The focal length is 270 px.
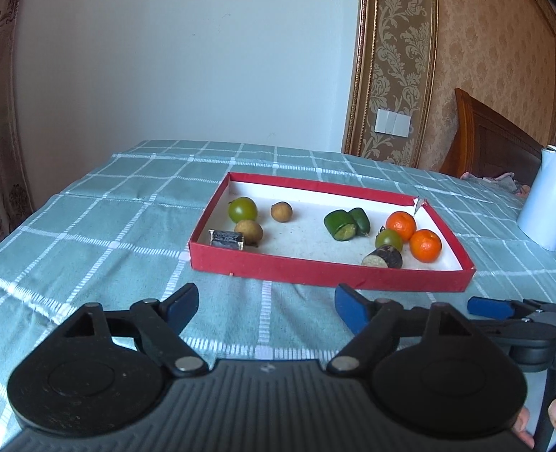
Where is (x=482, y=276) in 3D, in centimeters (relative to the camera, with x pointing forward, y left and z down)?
(28.7, -28.8, 7.2)

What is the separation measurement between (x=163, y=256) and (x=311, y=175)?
35.3cm

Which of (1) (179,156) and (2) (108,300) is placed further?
(1) (179,156)

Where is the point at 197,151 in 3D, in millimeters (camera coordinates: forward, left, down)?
(600, 192, -178)

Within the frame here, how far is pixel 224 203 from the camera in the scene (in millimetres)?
366

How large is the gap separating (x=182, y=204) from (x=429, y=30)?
3.796 ft

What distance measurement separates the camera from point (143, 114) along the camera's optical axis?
2.474 ft

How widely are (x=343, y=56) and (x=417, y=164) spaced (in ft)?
1.869

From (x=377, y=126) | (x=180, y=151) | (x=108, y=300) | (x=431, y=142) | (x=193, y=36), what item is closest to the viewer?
(x=108, y=300)

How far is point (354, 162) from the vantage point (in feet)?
2.156

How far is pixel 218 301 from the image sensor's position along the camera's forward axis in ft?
0.733

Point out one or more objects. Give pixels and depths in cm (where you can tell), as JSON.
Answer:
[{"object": "wooden headboard", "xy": [490, 139], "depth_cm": 106.1}, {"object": "white cylinder", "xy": [541, 203]}, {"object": "shallow red box", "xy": [311, 271], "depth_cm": 24.0}]

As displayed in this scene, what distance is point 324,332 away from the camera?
0.207 metres

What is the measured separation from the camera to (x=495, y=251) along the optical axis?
1.150 feet

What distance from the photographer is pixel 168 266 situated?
254 millimetres

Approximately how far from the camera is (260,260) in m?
0.237

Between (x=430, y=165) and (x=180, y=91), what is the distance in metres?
1.152

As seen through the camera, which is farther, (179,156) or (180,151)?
(180,151)
